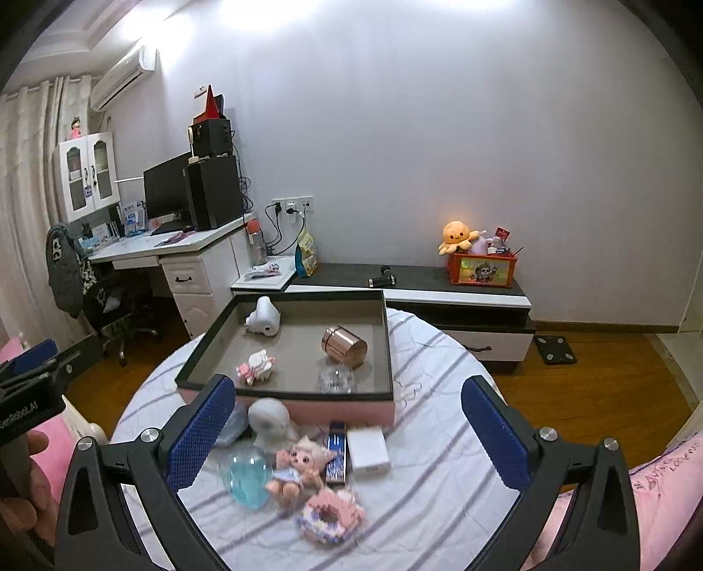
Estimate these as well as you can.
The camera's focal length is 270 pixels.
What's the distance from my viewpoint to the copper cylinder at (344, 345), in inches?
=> 14
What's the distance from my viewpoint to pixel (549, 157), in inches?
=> 38
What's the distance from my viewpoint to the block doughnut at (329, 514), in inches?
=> 7
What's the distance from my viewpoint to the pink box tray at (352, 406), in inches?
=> 11
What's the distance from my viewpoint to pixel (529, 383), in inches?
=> 43
